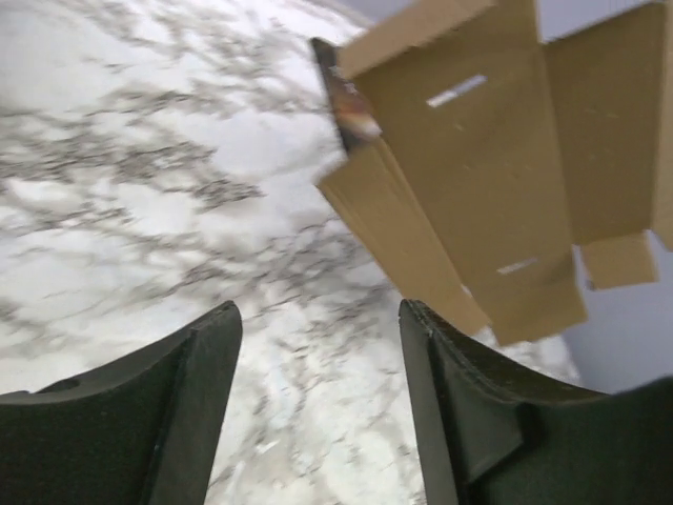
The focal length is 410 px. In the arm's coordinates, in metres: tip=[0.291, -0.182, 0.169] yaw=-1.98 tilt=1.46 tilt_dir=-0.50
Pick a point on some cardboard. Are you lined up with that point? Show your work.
Cardboard: pixel (522, 149)
Spot straight below the gripper: (162, 393)
Offset right in the image ≈ 0.113 m
Offset up in the image ≈ 0.120 m
Image right, in the arm's axes = (cos(yaw), sin(yaw)) = (cos(-1.98), sin(-1.98)) = (-0.398, -0.917)
Image up, in the arm's axes = (-sin(yaw), cos(yaw)) = (0.917, -0.398)
Move = offset right × image right + offset up × image up = 0.113 × (-0.398, -0.917) + 0.120 × (0.917, -0.398) = (0.065, -0.151) m
Goal = tip + move = (0.291, -0.182) + (0.065, -0.151) = (0.356, -0.333) m
Length of the move = √(0.065² + (-0.151)²) = 0.164 m
Lined up (within 0.02 m)? 0.164 ≥ 0.02, so no
